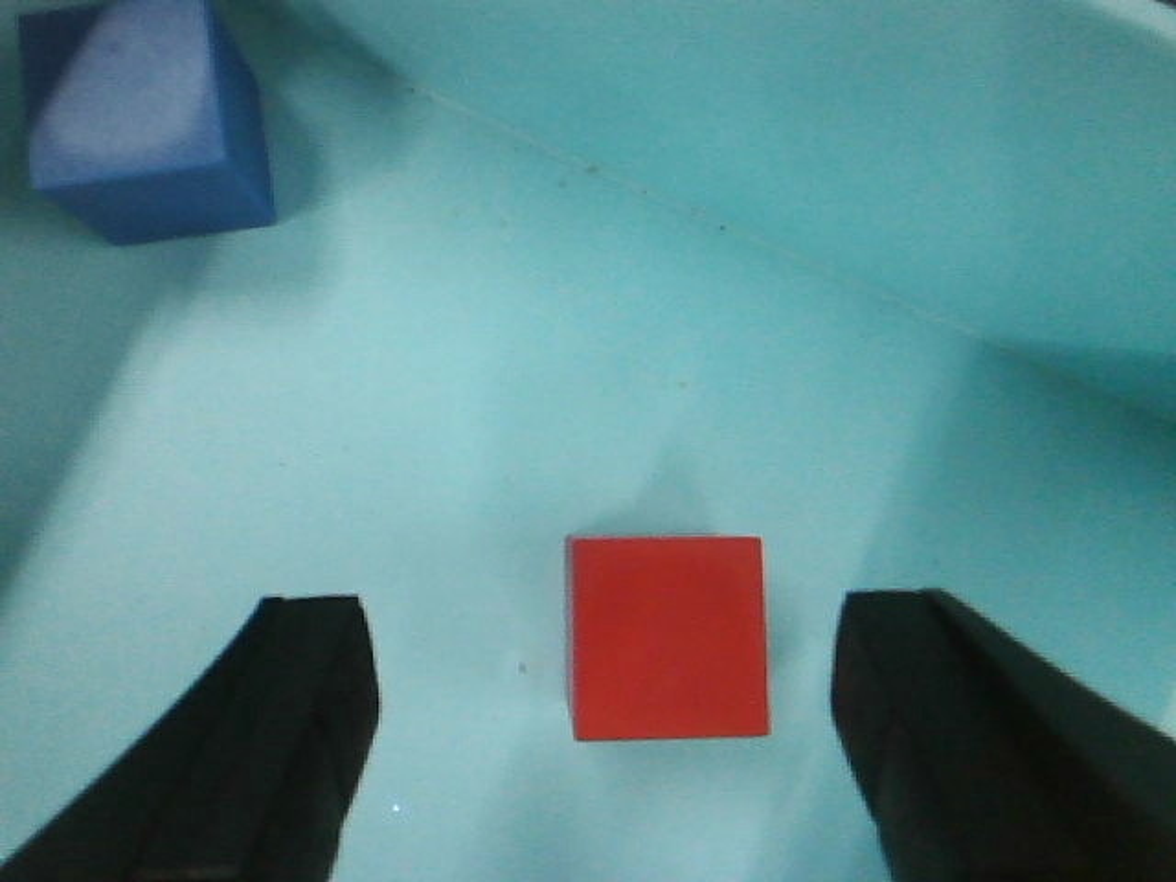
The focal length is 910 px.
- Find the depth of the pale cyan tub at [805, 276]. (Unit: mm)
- About 220mm from the camera.
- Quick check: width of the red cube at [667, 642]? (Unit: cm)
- It measures about 4cm.
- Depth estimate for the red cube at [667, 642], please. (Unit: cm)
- Looks like 17cm.
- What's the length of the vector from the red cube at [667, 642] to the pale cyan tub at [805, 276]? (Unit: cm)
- Straight line: 10cm.
